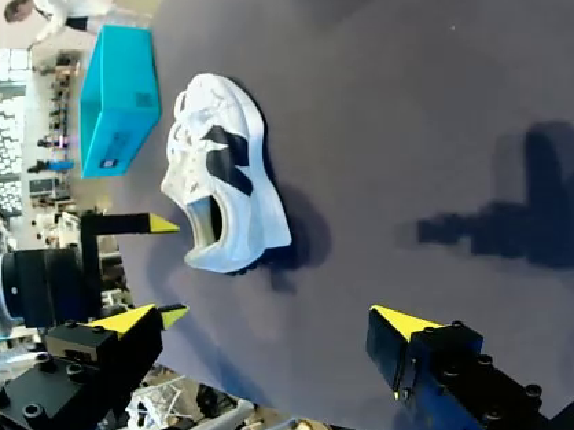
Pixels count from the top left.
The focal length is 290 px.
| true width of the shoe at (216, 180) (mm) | 135 |
